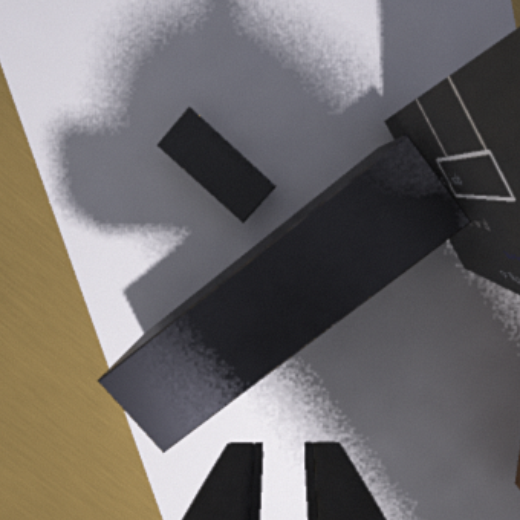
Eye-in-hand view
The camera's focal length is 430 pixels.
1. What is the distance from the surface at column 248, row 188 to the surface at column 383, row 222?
6.8 cm
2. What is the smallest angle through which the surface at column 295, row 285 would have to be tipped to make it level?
0°
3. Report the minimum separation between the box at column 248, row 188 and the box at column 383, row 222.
1.2 cm
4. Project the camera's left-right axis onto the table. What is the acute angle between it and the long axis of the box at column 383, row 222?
39°
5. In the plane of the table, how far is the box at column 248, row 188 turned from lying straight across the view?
42°
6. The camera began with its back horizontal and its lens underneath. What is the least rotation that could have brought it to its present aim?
11°
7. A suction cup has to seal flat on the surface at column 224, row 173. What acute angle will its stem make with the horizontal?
90°
